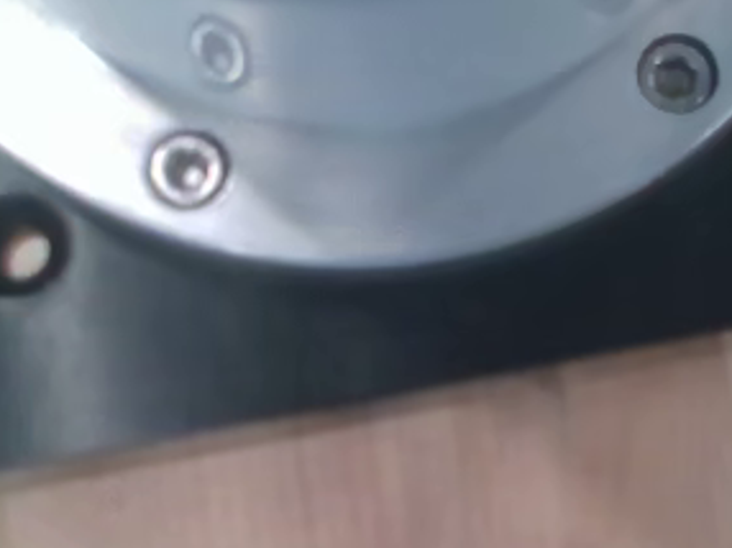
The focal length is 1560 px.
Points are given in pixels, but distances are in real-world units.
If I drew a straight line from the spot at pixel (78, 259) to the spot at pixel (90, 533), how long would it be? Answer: ~3.1cm.
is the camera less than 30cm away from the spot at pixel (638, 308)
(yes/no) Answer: Yes.
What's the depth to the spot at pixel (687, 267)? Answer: ~17.5cm.
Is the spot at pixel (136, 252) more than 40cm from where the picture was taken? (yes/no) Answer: No.
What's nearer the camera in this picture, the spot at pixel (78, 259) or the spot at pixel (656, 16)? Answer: The spot at pixel (656, 16).
